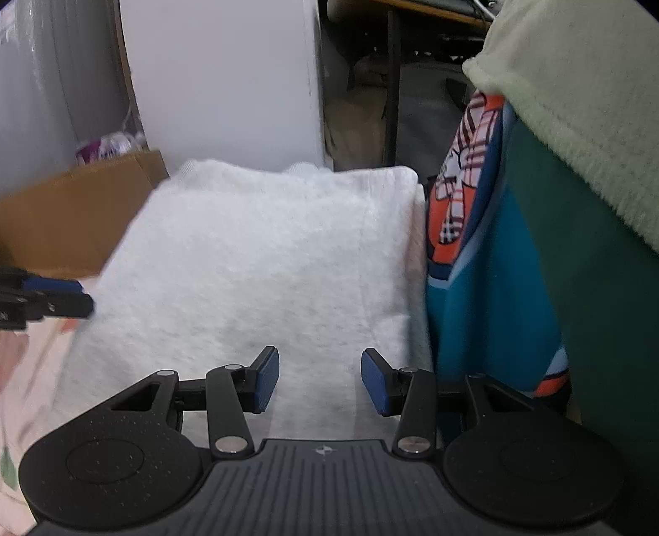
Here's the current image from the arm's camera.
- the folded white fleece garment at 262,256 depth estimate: 11.1 in
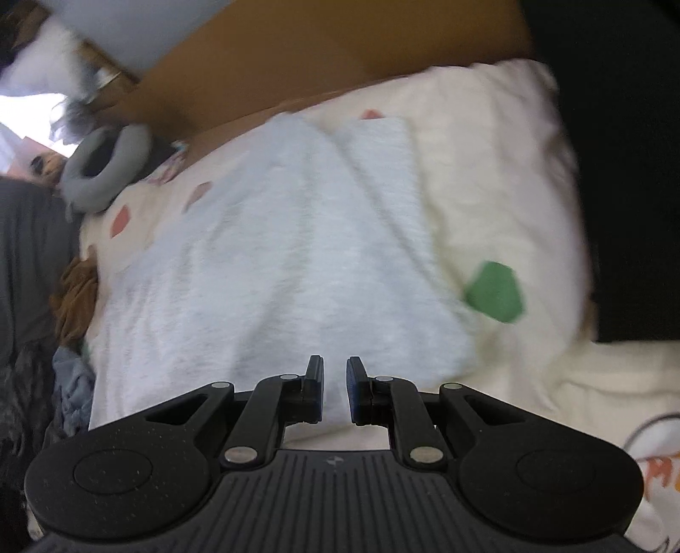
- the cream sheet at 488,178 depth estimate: 8.7 in
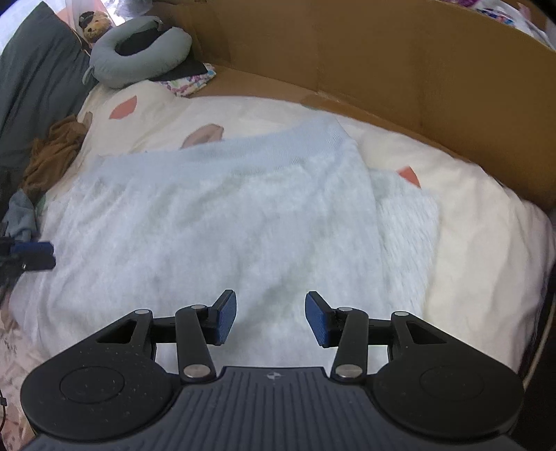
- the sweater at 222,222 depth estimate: 10.9 in
